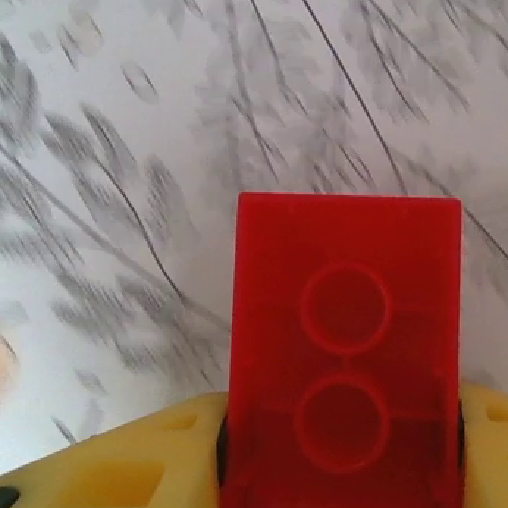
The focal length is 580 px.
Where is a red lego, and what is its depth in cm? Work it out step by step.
Position in the image: (344, 439)
Edges: (231, 371), (457, 377)
Span in pixels = √((457 - 231)² + (377 - 371)²) = 226 px
Real span ≈ 3.1 cm
Depth = focal length × real span / span in pixels = 580 × 3.1 / 226 = 8.0 cm
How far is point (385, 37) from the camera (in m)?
0.110
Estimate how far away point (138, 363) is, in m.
0.106
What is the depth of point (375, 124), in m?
0.108
